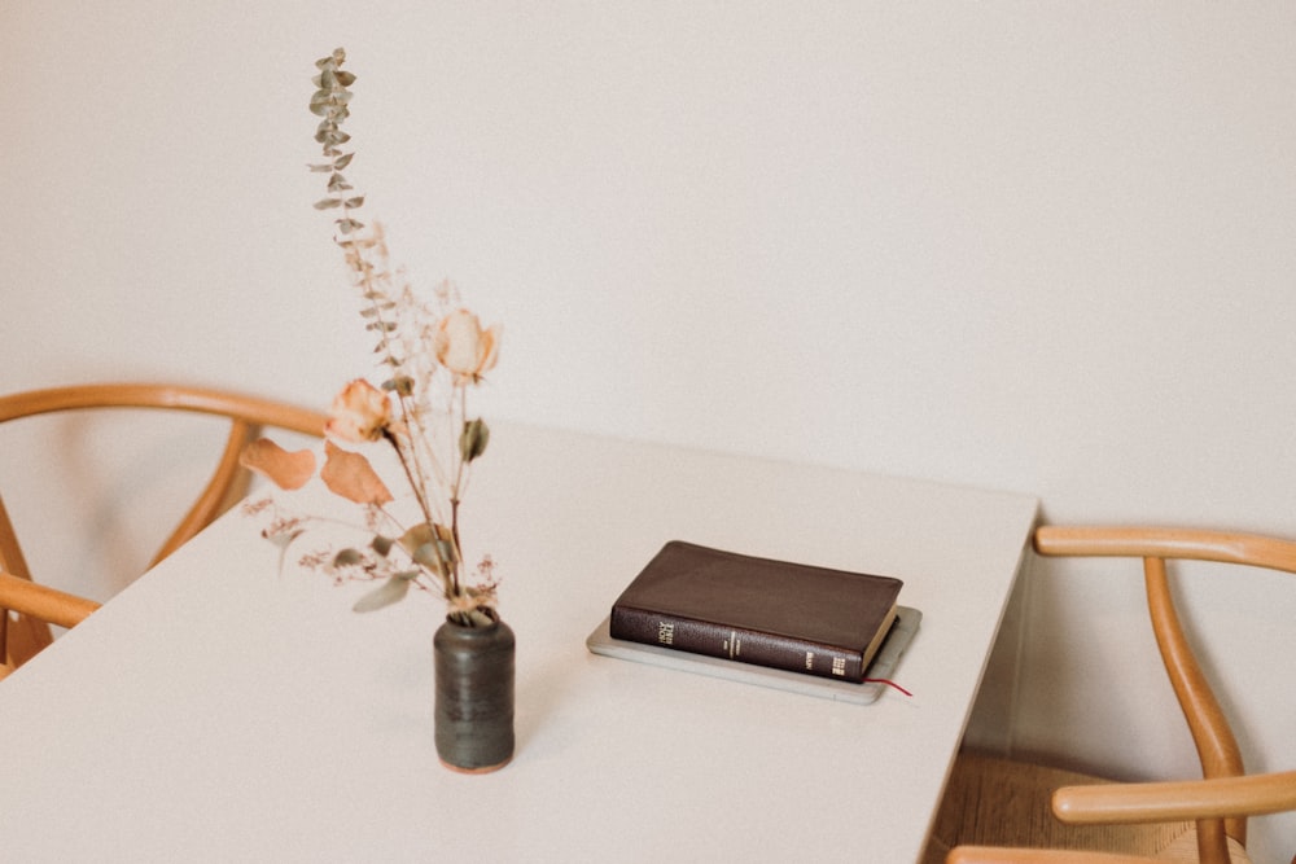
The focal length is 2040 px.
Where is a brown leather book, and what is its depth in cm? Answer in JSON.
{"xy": [758, 610], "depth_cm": 178.3}
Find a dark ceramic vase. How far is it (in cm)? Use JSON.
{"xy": [474, 696], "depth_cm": 157.5}
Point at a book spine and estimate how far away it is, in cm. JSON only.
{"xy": [736, 643], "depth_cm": 174.4}
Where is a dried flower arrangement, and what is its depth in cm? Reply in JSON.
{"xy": [390, 409], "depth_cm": 148.7}
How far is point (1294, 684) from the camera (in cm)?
213.5
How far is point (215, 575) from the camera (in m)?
1.928
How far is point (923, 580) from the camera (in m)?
1.931
